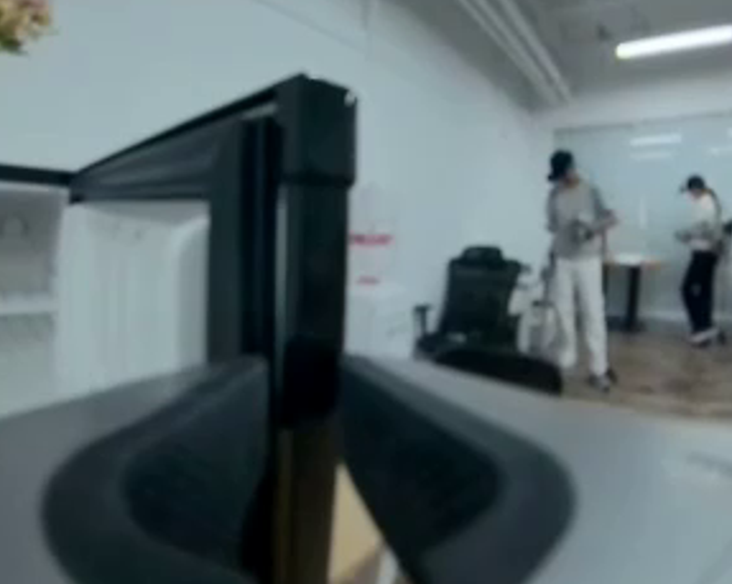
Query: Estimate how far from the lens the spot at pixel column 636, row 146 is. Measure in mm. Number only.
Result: 4108
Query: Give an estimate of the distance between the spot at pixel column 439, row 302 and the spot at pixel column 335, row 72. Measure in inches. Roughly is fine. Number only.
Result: 71
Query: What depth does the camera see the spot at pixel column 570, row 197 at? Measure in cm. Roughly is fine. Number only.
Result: 255
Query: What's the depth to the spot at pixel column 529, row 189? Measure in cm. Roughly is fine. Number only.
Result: 481
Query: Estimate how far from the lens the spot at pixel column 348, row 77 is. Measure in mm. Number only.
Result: 1828
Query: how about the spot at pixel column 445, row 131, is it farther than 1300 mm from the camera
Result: Yes.
